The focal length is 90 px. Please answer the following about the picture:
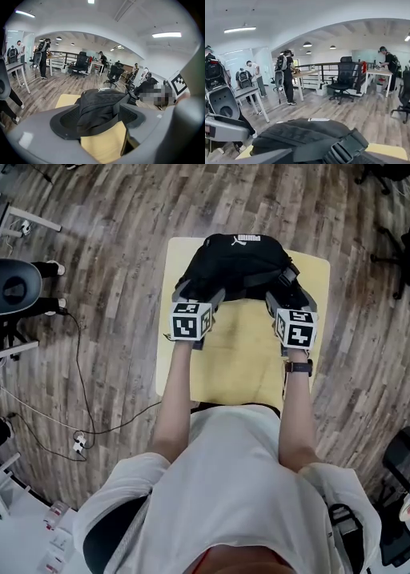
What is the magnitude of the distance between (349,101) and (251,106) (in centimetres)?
339.8

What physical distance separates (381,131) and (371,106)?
895 mm

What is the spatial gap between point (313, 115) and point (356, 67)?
5.688 ft

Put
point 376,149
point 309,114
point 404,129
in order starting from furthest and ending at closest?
point 309,114 → point 404,129 → point 376,149

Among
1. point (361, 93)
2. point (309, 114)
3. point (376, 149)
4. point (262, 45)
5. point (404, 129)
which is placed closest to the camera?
point (376, 149)

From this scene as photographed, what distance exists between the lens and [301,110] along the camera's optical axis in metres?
2.03

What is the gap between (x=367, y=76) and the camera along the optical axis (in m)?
2.35

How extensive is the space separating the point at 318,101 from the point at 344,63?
127.3 centimetres

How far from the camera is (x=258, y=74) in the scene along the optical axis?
3539 mm

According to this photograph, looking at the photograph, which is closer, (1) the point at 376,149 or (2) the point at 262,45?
(1) the point at 376,149

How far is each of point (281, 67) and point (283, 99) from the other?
1158 millimetres

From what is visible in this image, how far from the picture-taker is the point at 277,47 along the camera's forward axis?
178.17 inches

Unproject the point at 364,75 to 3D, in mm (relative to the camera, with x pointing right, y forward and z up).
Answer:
(1960, 2709, 334)

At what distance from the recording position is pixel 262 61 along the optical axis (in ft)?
16.63

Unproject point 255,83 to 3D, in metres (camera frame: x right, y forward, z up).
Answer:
(-2.135, 3.539, 0.029)

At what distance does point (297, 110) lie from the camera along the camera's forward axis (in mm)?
2068

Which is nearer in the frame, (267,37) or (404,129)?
(404,129)

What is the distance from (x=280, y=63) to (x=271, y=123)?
1.47 metres

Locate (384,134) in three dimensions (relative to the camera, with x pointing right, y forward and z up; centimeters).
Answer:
(116.5, 83.1, -74.0)

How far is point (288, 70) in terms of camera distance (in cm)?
242.4

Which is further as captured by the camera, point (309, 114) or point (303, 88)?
point (303, 88)

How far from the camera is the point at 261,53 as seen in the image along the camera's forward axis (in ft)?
16.21

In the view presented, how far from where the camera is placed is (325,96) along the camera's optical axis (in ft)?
8.71
